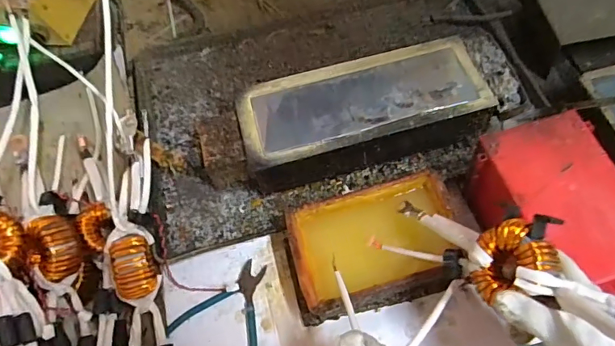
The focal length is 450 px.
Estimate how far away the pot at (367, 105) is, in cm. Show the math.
Edge pixels: (242, 143), (487, 82)
Actual span ≈ 36.8 cm
Span in the image = sqrt((487 - 242)^2 + (143 - 82)^2) = 252 px
Distance = focal length * actual span / span in the image = 450 * 36.8 / 252 = 65.7 cm
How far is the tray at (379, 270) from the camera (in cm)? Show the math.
Edge pixels: (293, 271), (474, 219)
Actual span ≈ 23.3 cm
Span in the image = sqrt((474 - 293)^2 + (271 - 219)^2) = 188 px
Distance = focal length * actual span / span in the image = 450 * 23.3 / 188 = 55.8 cm
